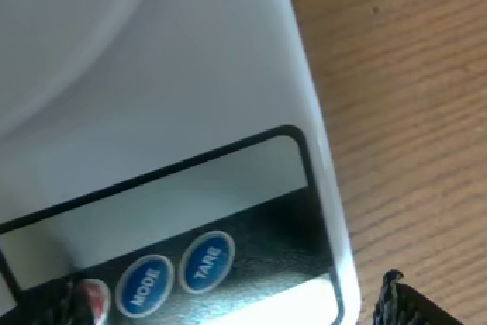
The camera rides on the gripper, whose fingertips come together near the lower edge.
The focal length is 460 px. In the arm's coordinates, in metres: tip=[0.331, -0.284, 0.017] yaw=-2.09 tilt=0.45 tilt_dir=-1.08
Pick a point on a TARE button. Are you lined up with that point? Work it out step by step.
TARE button: pixel (207, 260)
Going straight down, the gripper lands at: (220, 295)
Gap right in the image ≈ -0.004 m
Gap up in the image ≈ 0.008 m
Image right, in the arm's axes = (cos(yaw), sin(yaw)) = (cos(-2.09), sin(-2.09)) = (-0.496, -0.868)
Image up, in the arm's axes = (-sin(yaw), cos(yaw)) = (0.868, -0.496)
Move = gap right * image right + gap up * image up = -0.004 * (-0.496, -0.868) + 0.008 * (0.868, -0.496) = (0.009, 0.000) m
Target = tip + move = (0.331, -0.284) + (0.009, 0.000) = (0.340, -0.284) m
Length of the move = sqrt(0.009^2 + 0.000^2) = 0.009 m
Lined up (within 0.02 m)? 0.009 < 0.02, so yes
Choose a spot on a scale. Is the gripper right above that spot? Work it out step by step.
Scale: pixel (51, 116)
Going straight down, the gripper lands at: (220, 295)
Gap right in the image ≈ -0.034 m
Gap up in the image ≈ 0.040 m
Image right, in the arm's axes = (cos(yaw), sin(yaw)) = (cos(-2.09), sin(-2.09)) = (-0.496, -0.868)
Image up, in the arm's axes = (-sin(yaw), cos(yaw)) = (0.868, -0.496)
Move = gap right * image right + gap up * image up = -0.034 * (-0.496, -0.868) + 0.040 * (0.868, -0.496) = (0.052, 0.010) m
Target = tip + move = (0.331, -0.284) + (0.052, 0.010) = (0.383, -0.274) m
Length of the move = sqrt(0.052^2 + 0.010^2) = 0.053 m
Lined up (within 0.02 m)? 0.053 >= 0.02, so no
